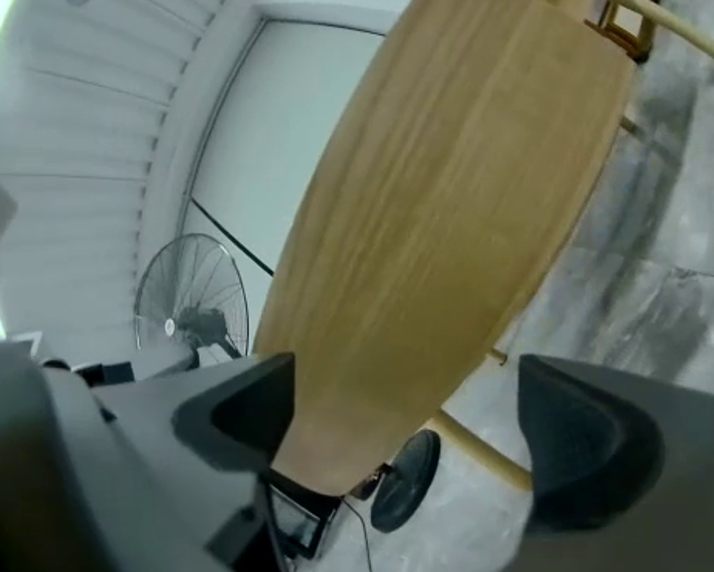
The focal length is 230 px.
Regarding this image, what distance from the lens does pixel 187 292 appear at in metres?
0.954

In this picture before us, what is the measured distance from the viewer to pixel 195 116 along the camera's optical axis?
154.7 cm

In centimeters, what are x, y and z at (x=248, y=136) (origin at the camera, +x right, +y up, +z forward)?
(-87.0, 108.4, 151.0)

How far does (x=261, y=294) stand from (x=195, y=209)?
1114mm

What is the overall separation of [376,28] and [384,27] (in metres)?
0.076

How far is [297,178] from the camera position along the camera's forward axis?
139.7 cm

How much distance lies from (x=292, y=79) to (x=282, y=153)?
56.1 centimetres

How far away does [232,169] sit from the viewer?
1.633 metres

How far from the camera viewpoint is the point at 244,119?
1498mm

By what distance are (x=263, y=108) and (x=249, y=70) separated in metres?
0.505

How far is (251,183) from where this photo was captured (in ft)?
5.158

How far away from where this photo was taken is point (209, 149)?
172.7 cm

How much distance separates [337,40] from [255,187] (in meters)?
1.178

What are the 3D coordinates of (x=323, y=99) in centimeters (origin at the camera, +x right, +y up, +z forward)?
(-25.3, 115.3, 120.3)

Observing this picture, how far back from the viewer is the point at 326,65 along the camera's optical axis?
1138 millimetres

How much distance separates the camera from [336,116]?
1.195 m

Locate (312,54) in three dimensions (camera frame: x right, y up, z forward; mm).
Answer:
(-378, 1553, 1156)

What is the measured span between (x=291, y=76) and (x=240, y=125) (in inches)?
22.35
